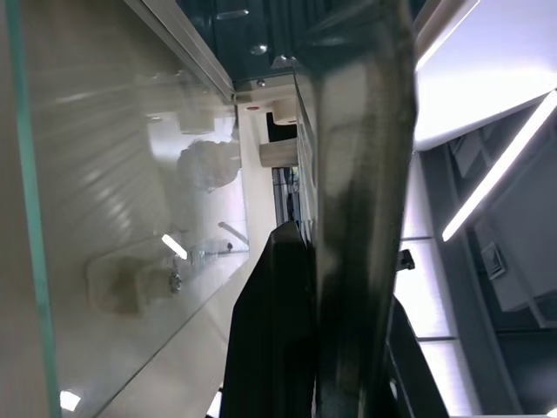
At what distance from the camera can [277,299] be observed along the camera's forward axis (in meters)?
0.063

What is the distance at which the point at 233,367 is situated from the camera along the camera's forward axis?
0.057 m

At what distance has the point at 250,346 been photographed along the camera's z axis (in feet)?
0.193
